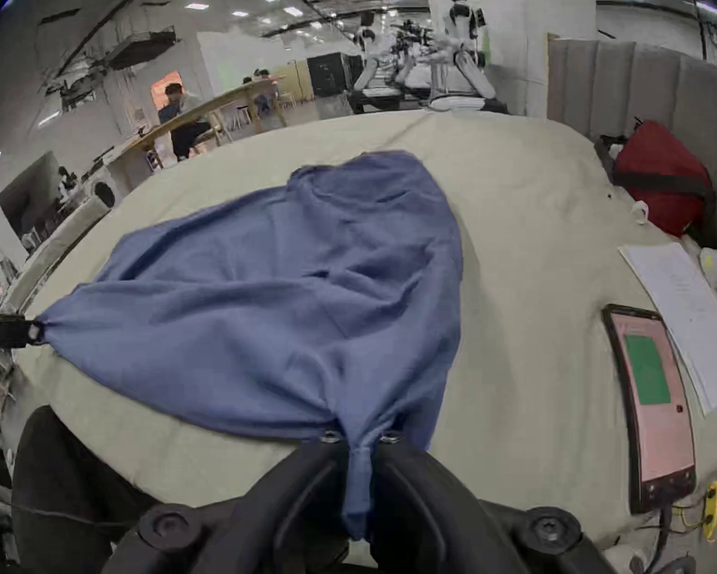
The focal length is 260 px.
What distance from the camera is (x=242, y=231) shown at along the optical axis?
1.059 ft

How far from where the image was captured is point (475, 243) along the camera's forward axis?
23.8cm

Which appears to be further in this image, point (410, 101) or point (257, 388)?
point (410, 101)

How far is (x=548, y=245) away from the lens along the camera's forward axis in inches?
8.79

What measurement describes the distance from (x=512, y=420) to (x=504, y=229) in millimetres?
196

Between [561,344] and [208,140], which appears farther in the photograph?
[208,140]

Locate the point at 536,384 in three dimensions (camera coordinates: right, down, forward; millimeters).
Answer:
(116, 61, 137)

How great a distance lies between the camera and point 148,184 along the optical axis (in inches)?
37.75

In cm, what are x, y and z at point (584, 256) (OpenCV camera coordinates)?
(23.1, -3.7, 20.5)

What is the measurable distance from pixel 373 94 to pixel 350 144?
128.71 inches

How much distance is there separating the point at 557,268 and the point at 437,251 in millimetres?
125

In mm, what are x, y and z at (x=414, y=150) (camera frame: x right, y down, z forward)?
(103, -258, 450)

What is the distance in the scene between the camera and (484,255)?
225 mm

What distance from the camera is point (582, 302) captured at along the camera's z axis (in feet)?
0.558

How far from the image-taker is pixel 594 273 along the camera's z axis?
0.188 meters

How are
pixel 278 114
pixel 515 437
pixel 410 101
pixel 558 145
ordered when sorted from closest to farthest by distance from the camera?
pixel 515 437
pixel 558 145
pixel 278 114
pixel 410 101

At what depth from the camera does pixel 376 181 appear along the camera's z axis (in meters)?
0.330

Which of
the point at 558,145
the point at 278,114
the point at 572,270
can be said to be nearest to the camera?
the point at 572,270

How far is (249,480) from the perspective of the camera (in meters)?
0.131

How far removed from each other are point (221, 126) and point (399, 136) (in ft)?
10.413

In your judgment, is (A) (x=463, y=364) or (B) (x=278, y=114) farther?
(B) (x=278, y=114)

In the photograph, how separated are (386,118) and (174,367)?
2.831ft

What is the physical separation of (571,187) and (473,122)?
44.8 cm
